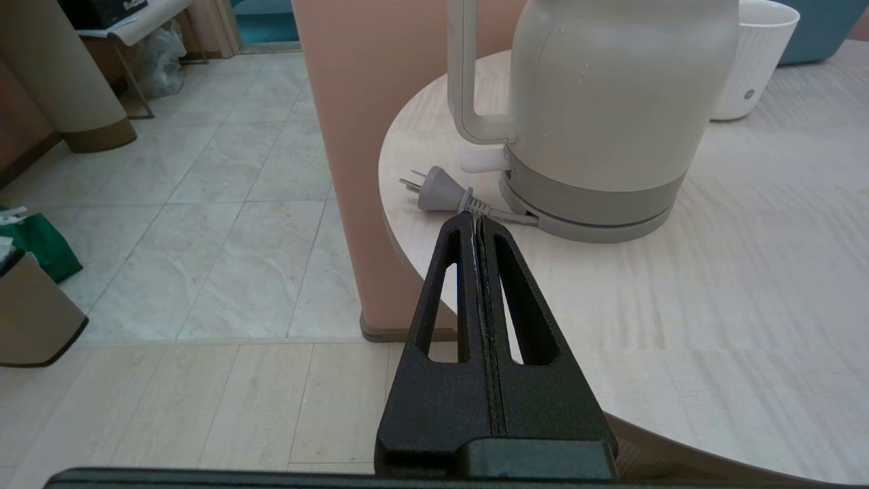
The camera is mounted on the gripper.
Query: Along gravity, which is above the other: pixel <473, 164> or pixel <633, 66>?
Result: pixel <633, 66>
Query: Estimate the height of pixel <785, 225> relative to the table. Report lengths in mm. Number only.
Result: 0
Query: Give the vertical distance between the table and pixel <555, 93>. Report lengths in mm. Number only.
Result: 107
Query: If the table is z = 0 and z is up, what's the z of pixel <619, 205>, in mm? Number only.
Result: 35
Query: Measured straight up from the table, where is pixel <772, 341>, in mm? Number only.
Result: 0
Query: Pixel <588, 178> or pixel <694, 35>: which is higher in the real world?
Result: pixel <694, 35>
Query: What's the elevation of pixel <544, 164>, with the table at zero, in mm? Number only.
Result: 57
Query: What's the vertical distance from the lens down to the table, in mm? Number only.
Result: 231
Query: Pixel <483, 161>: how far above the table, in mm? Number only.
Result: 40
